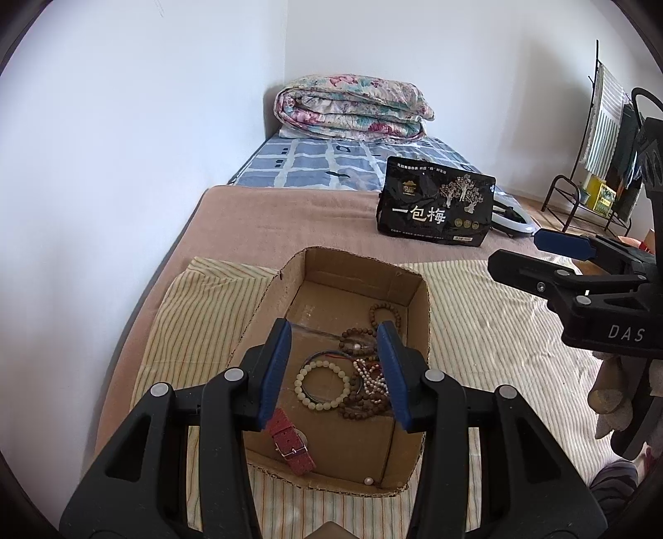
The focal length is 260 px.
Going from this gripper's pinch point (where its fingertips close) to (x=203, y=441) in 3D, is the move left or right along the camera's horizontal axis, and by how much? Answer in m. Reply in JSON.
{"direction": "left", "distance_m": 0.032}

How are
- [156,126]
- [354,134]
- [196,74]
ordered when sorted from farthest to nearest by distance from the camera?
[354,134] → [196,74] → [156,126]

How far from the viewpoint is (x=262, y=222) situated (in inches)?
19.26

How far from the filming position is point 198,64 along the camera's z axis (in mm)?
368

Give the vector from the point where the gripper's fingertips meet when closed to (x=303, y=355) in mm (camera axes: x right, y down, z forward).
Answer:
(-33, 73, 146)

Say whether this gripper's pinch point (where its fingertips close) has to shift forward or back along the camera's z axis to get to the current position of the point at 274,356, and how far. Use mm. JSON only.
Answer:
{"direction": "back", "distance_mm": 46}

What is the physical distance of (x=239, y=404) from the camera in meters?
0.063

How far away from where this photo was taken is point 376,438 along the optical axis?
209 millimetres

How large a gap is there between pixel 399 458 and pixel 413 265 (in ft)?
1.003

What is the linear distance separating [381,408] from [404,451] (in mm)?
60

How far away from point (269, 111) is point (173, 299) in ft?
3.492

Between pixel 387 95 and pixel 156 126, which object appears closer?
pixel 156 126

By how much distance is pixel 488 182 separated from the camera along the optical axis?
427 mm

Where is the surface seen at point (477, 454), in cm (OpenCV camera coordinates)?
(16.0, 21.4, 18.7)

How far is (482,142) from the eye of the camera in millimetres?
1501

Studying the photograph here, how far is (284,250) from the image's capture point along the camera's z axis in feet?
1.402

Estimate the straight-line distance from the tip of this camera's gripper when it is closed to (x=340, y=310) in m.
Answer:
0.201

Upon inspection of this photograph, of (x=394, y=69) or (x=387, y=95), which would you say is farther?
(x=394, y=69)

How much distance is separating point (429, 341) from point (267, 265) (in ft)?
0.868

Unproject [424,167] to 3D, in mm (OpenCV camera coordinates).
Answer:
(172, -175, 431)

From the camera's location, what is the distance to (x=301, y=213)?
0.524m

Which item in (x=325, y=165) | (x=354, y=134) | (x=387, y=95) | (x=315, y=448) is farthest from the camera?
(x=354, y=134)

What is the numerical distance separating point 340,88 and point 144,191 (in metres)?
0.928

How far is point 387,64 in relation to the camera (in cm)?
119.8

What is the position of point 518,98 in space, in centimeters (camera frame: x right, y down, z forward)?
(138.6, -121.4, 122.2)

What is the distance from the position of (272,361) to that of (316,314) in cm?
24.0

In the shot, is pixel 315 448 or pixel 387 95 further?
pixel 387 95
